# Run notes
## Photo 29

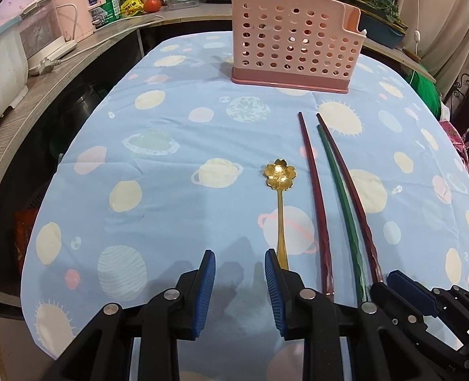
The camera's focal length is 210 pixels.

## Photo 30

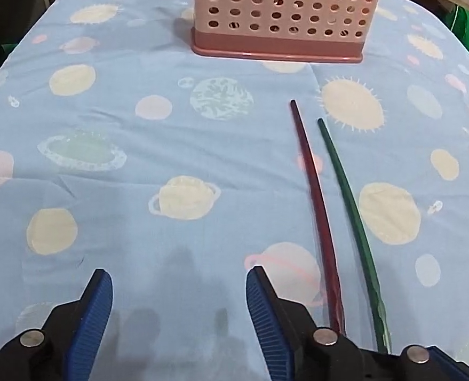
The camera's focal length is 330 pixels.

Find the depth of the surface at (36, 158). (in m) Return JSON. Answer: {"estimate_m": 0.211}
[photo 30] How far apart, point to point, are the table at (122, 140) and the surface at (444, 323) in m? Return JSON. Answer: {"estimate_m": 0.266}
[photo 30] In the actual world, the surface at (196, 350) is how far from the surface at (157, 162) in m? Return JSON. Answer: {"estimate_m": 0.127}
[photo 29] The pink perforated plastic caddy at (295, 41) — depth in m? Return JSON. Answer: {"estimate_m": 0.207}
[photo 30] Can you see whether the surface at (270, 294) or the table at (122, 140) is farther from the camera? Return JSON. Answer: {"estimate": "table at (122, 140)"}
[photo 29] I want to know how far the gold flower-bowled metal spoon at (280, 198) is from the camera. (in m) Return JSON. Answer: {"estimate_m": 0.174}
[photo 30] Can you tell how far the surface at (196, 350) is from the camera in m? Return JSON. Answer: {"estimate_m": 0.159}
